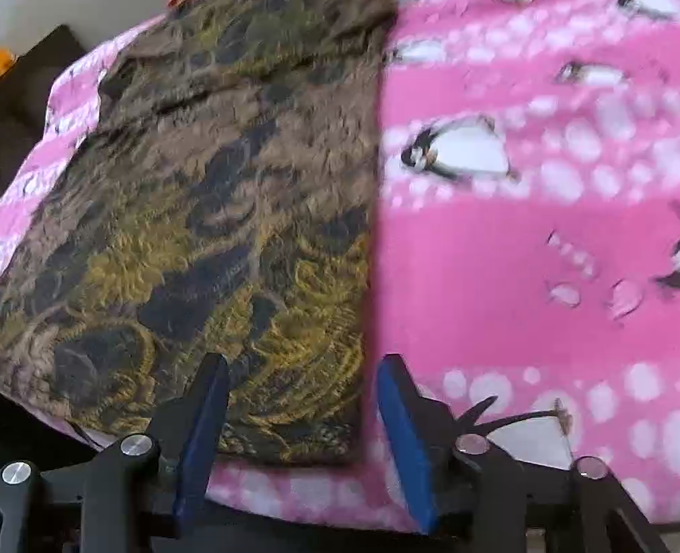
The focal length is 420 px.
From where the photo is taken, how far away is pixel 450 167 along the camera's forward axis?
0.18m

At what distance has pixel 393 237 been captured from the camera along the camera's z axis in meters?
0.17

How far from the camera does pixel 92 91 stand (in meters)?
0.54

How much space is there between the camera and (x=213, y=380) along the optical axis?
3.81 inches

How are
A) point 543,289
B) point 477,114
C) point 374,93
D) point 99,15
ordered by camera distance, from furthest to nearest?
point 99,15 → point 374,93 → point 477,114 → point 543,289

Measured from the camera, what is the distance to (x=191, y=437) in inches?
2.98

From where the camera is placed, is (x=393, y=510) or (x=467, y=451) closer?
(x=467, y=451)

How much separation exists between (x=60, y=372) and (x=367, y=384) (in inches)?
7.30

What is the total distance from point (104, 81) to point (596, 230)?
0.63 meters

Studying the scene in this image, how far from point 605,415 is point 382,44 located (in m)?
0.30

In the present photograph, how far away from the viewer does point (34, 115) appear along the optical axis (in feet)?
5.67

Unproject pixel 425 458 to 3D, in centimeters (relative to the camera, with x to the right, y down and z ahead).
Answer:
(1.8, 3.7, 7.8)

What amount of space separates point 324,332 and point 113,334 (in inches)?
5.07

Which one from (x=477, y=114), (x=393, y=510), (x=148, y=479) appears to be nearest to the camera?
(x=148, y=479)

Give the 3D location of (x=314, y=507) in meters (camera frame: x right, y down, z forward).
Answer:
(-0.007, 0.079, 0.125)

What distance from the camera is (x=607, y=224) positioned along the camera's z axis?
0.14 meters

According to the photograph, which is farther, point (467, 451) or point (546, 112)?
point (546, 112)

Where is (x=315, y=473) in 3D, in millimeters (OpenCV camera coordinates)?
(-7, 66, 127)

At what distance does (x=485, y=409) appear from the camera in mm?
123

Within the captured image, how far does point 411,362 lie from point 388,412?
1.47 inches

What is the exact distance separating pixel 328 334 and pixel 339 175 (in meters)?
0.09

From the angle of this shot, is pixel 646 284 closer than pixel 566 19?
Yes

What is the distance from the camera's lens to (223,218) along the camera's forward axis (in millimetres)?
230
